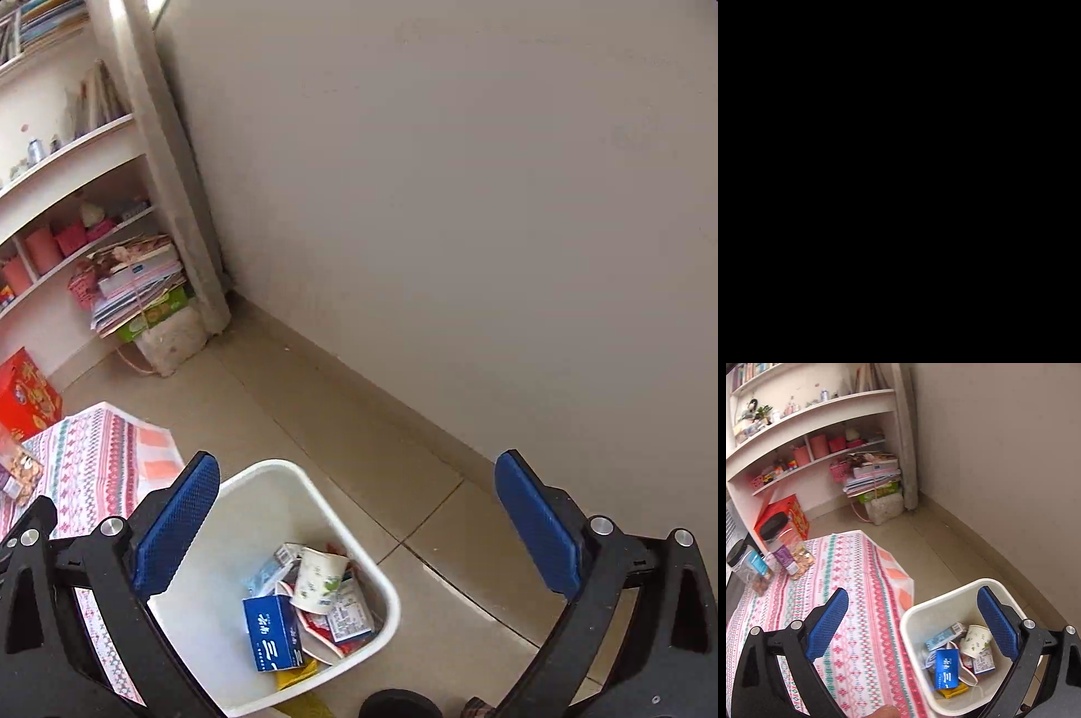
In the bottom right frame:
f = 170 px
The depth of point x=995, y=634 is 7.4 centimetres.
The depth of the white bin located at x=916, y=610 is 29.7 centimetres.
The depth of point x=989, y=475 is 50.2 centimetres.
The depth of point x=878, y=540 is 88.4 centimetres.
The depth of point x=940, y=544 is 79.5 centimetres.
